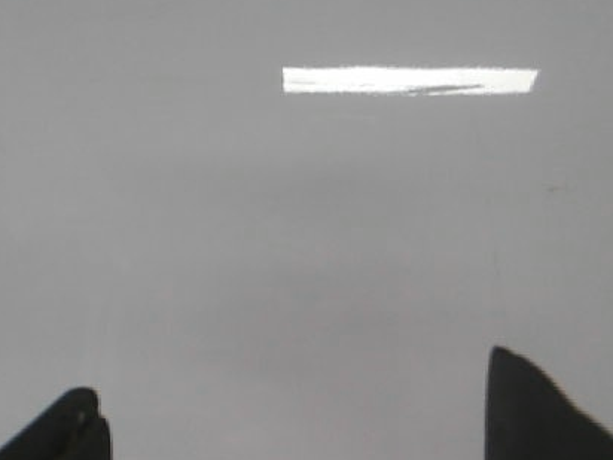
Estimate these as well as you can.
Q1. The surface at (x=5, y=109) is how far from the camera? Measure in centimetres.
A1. 37.1 cm

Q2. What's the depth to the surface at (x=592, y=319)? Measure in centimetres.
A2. 36.3 cm

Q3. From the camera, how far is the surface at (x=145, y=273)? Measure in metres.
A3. 0.378 m

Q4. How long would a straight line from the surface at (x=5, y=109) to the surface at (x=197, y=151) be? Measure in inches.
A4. 4.0 in

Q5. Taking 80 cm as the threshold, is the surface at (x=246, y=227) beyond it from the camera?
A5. no

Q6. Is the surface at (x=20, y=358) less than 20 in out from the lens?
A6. yes

